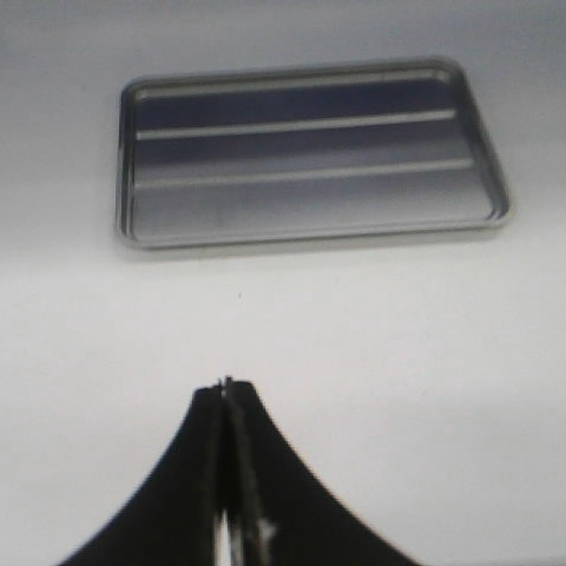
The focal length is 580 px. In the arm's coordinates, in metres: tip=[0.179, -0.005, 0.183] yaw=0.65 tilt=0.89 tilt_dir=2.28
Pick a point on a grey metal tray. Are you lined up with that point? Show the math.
Grey metal tray: at (376, 147)
Spot straight below the gripper: (258, 534)
Gap right in the image ≈ 0.087 m
Gap up in the image ≈ 0.229 m
Image right, in the arm's axes = (cos(yaw), sin(yaw)) = (cos(0.65), sin(0.65)) = (0.796, 0.605)
Image up, in the arm's axes = (-sin(yaw), cos(yaw)) = (-0.605, 0.796)
Move = gap right × image right + gap up × image up = 0.087 × (0.796, 0.605) + 0.229 × (-0.605, 0.796) = (-0.069, 0.235) m
New position = tip + move = (0.179, -0.005) + (-0.069, 0.235) = (0.110, 0.230) m
Distance to move = √((-0.069)² + 0.235²) = 0.245 m
Lined up (within 0.02 m)? 0.245 ≥ 0.02, so no
